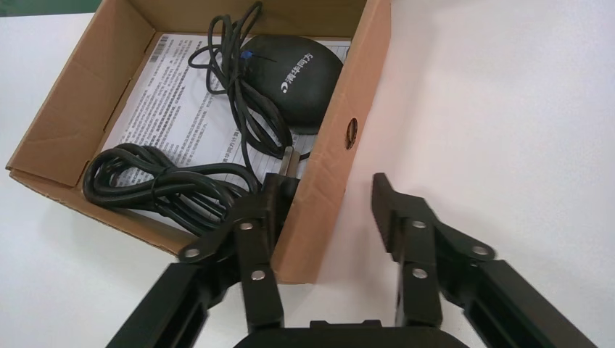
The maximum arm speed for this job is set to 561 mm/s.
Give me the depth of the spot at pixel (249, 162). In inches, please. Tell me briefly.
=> Roughly 7.8 inches.
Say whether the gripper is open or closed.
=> The gripper is open.
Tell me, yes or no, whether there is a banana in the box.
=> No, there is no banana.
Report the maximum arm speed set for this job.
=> The maximum arm speed is 561 mm/s.
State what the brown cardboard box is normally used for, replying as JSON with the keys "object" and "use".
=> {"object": "brown cardboard box", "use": "holding, storing or shipping items"}
